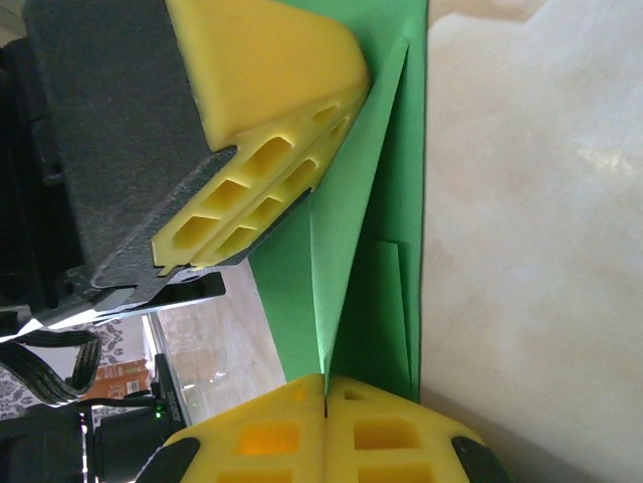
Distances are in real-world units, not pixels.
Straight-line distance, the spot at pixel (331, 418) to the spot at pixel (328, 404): 0.5 centimetres.
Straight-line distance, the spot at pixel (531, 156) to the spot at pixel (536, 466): 4.8 centimetres.
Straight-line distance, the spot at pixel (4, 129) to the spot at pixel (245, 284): 10.9 centimetres.
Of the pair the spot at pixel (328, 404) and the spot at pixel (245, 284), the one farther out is the spot at pixel (245, 284).
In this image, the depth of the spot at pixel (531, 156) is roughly 5.9 centimetres.
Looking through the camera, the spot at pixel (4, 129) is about 8.6 centimetres away.
